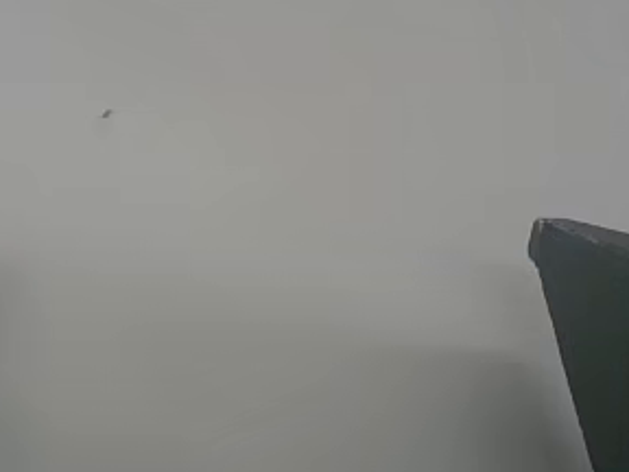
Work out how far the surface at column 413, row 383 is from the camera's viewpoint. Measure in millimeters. Around 105 millimeters.
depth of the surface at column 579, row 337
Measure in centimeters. Close to 9.2 centimeters.
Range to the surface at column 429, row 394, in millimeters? Depth: 104 millimeters.
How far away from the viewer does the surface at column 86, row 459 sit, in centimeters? I'd estimate 9.4 centimeters.
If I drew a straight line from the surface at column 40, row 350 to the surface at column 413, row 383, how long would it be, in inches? About 1.8 inches apart.
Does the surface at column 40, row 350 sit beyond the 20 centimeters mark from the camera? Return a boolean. false
